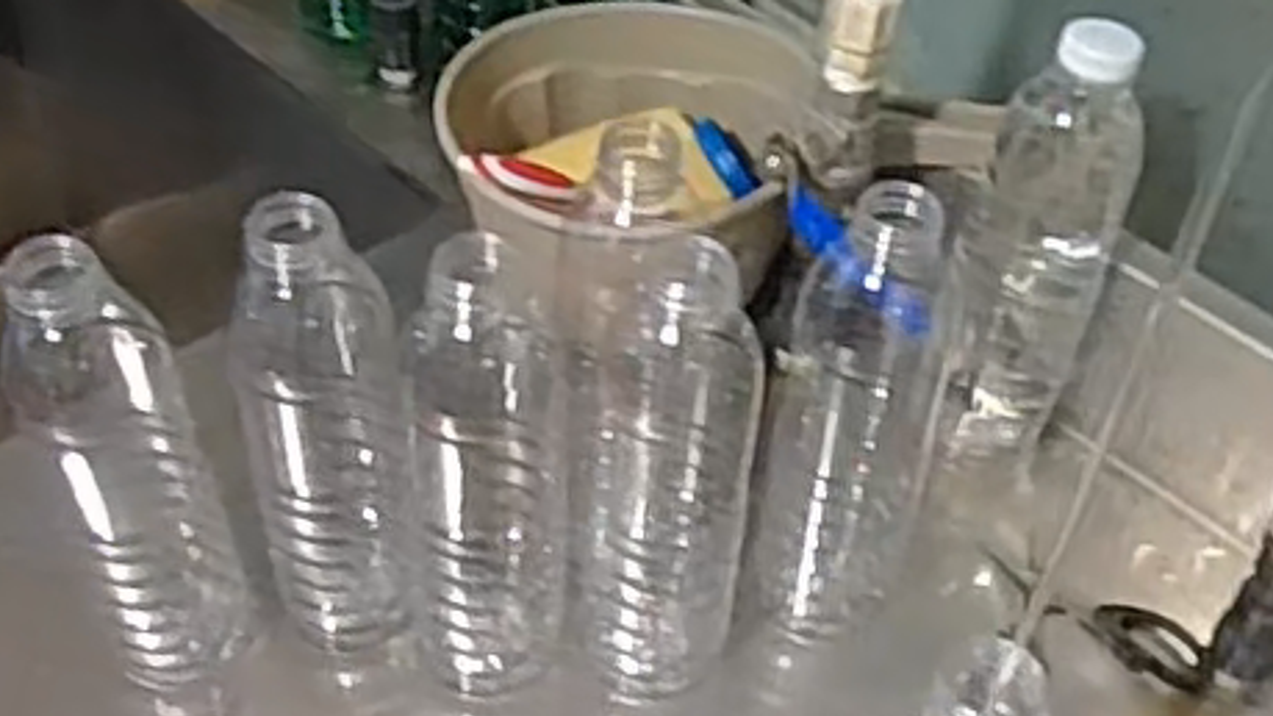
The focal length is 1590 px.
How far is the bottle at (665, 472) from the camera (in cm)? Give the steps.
Endpoints: (668, 238), (665, 697)
Physical span ≈ 17.7 cm
Span in the image = sqrt((668 - 665)^2 + (697 - 238)^2) = 459 px
Distance = focal length * physical span / span in the image = 1590 * 17.7 / 459 = 61.3 cm
